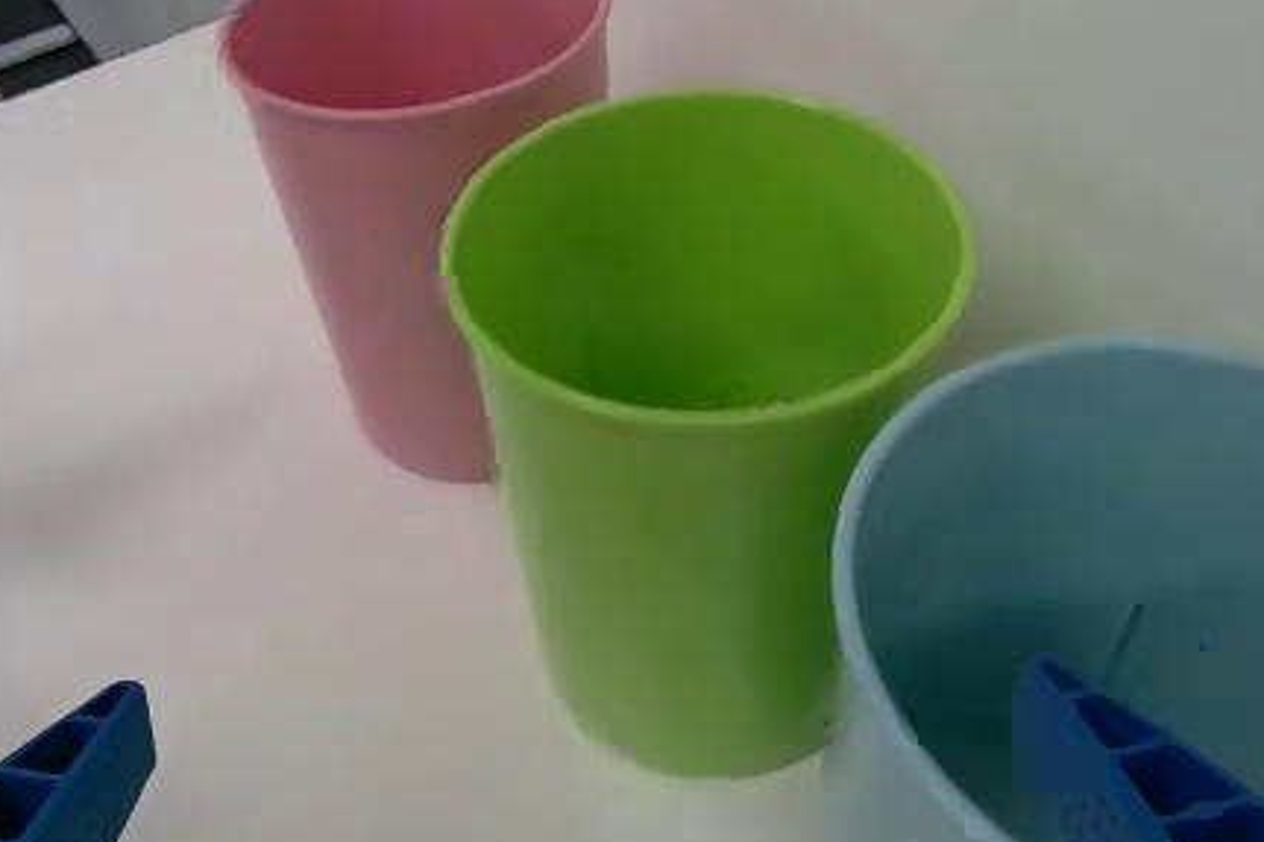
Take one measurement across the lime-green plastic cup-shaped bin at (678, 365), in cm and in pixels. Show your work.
Actual size ≈ 25.3 cm
Edge pixels: (566, 702), (760, 96)
Apparent size = √((760 − 566)² + (702 − 96)²) = 636 px
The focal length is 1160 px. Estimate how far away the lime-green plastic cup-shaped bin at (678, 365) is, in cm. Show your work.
Depth = focal length × actual size / apparent size = 1160 × 25.3 / 636 = 46.1 cm
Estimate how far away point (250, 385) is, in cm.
64.9
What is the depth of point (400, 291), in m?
0.497
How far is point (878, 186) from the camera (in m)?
0.403
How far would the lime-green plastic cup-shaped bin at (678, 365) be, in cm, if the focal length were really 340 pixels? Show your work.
Depth = focal length × actual size / apparent size = 340 × 25.3 / 636 = 13.5 cm
